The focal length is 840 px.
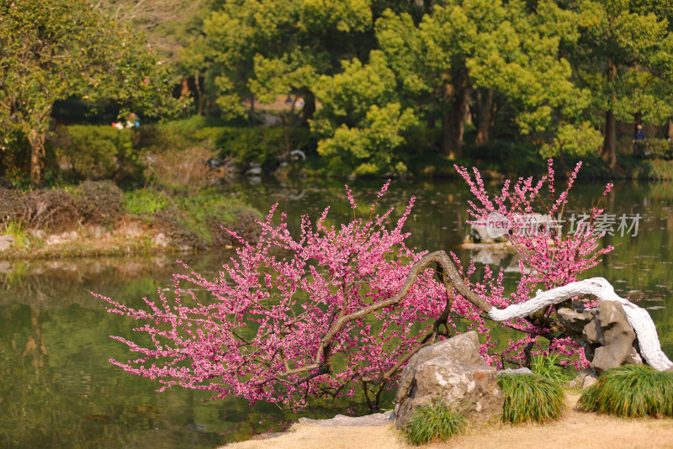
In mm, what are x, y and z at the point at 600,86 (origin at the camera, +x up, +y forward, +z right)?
(7640, 46562, 14560)

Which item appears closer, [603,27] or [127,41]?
[127,41]

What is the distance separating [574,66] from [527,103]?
9307 mm

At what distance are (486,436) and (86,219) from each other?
58.2 ft

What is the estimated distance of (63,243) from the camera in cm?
2355

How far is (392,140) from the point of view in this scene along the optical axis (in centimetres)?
4522

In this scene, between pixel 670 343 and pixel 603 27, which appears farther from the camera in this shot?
pixel 603 27

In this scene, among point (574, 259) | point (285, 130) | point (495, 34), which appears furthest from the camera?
point (285, 130)

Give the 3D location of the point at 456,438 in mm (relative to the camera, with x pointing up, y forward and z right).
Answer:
(-2299, 9055, 1287)

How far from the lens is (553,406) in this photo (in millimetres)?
9289

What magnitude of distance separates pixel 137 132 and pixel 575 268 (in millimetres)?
26288

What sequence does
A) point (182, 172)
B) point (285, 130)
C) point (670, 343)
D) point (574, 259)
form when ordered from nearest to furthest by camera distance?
point (574, 259) < point (670, 343) < point (182, 172) < point (285, 130)

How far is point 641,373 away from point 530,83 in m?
34.8

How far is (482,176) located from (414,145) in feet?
17.2

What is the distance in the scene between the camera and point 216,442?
428 inches

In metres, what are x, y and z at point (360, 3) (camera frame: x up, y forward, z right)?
(12.71, 48.53, 1.38)

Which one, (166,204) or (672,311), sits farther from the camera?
(166,204)

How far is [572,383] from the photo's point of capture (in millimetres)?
10727

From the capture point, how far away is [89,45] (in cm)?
2459

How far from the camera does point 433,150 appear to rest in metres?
51.4

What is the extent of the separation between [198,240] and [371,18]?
94.7ft

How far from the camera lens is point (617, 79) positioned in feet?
153

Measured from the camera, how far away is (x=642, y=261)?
76.1ft
